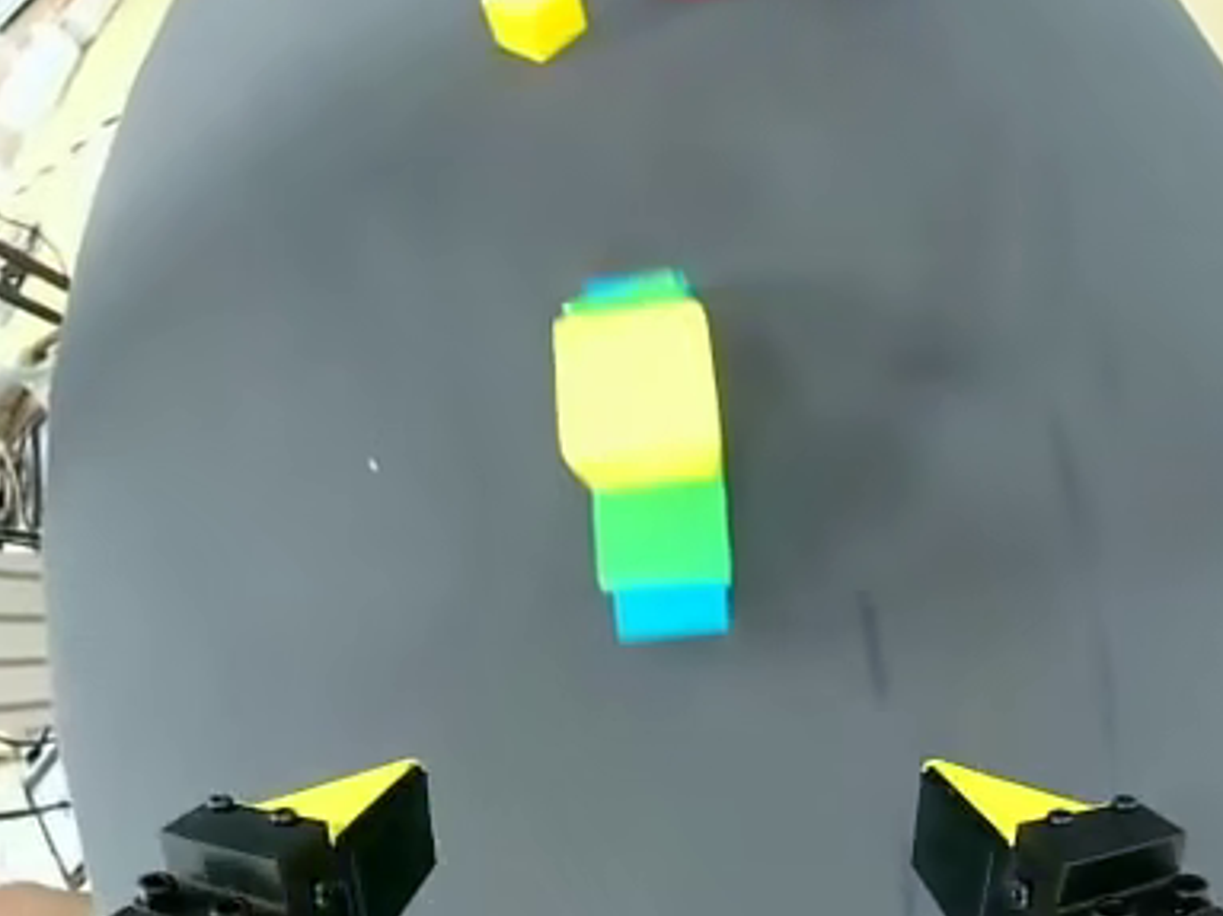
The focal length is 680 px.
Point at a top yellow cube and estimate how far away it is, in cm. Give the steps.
Pixel: (637, 400)
Edges: (625, 310), (646, 488)
Size in pixels = √((646 − 625)² + (488 − 310)²) = 179 px
True size ≈ 3.6 cm
Depth = focal length × true size ÷ size in pixels = 680 × 3.6 ÷ 179 = 13.7 cm
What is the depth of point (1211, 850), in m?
0.19
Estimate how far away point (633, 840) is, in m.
0.20
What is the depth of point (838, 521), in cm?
21.0
